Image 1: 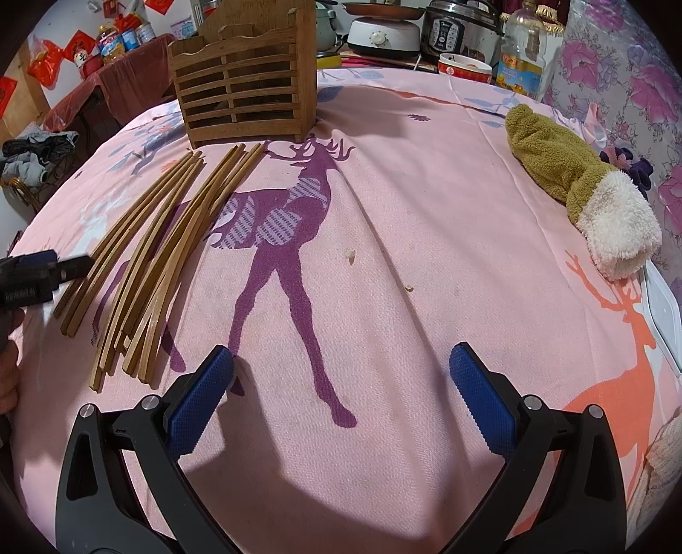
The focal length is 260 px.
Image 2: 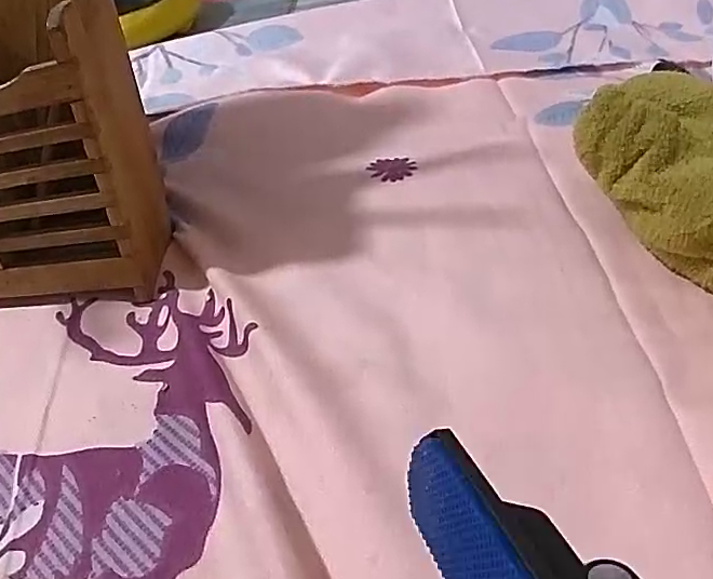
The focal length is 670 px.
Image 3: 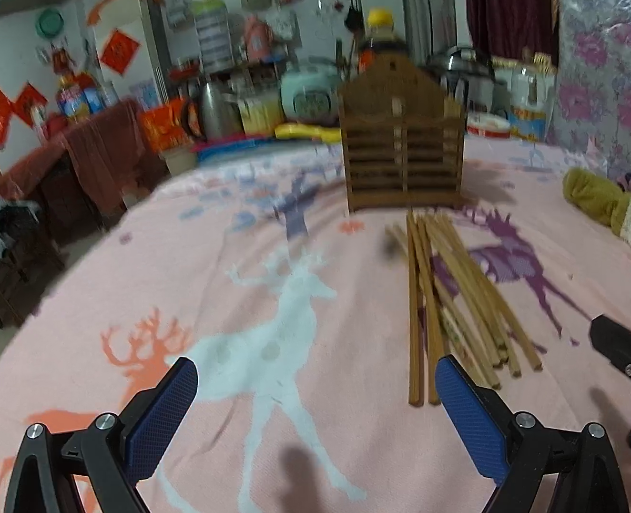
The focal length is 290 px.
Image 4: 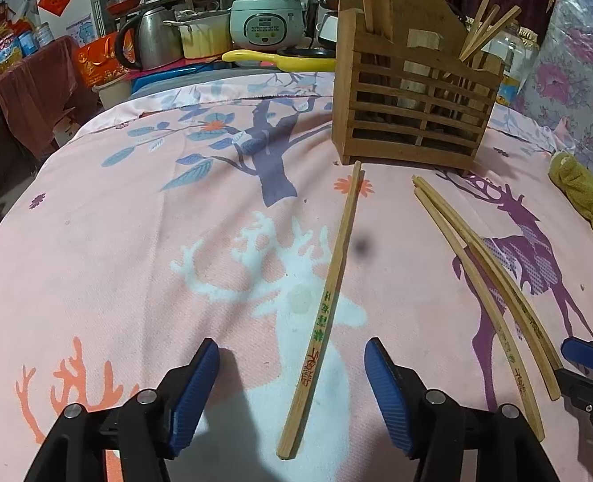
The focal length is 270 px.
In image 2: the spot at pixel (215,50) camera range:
489 millimetres
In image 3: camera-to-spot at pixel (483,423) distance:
66 millimetres
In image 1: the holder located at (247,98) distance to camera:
204 millimetres
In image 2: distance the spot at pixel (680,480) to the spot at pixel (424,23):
384 millimetres
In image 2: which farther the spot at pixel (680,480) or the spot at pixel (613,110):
The spot at pixel (613,110)
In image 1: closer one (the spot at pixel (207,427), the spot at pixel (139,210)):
The spot at pixel (207,427)
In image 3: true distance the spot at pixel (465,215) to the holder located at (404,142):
114 millimetres
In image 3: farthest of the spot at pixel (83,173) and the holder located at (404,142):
The spot at pixel (83,173)
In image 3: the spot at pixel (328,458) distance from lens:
123 millimetres
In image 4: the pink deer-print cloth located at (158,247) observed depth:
156 millimetres
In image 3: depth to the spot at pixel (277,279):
252 millimetres
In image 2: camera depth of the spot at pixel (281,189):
339 millimetres
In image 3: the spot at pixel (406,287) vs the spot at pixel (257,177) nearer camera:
The spot at pixel (406,287)
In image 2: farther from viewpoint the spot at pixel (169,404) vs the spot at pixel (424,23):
The spot at pixel (424,23)
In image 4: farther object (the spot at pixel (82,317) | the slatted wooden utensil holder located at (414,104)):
The slatted wooden utensil holder located at (414,104)
